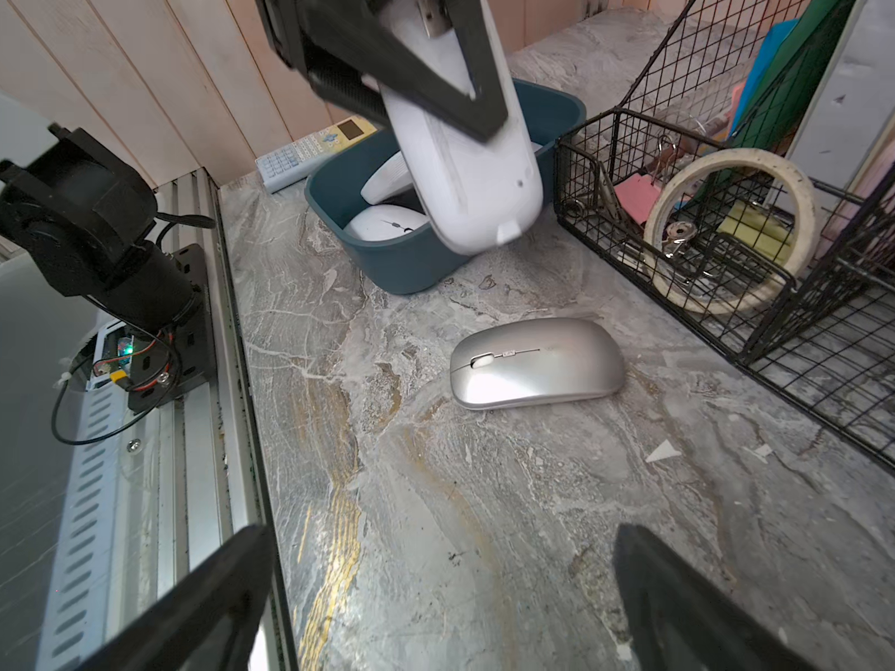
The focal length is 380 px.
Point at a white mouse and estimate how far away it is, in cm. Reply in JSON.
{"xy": [384, 222], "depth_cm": 36.3}
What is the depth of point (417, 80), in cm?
13.1
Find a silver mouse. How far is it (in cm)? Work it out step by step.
Location: (555, 359)
Endpoints: (450, 370), (620, 353)
Size in the image = √((620 − 450)² + (370 − 353)²) = 171 px
Real size ≈ 11.1 cm
Distance from the camera = focal length × real size / size in the image = 380 × 11.1 / 171 = 24.7 cm
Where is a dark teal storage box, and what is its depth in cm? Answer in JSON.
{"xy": [406, 264], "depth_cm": 29.4}
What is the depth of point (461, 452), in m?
0.241
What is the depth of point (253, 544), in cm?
8.7
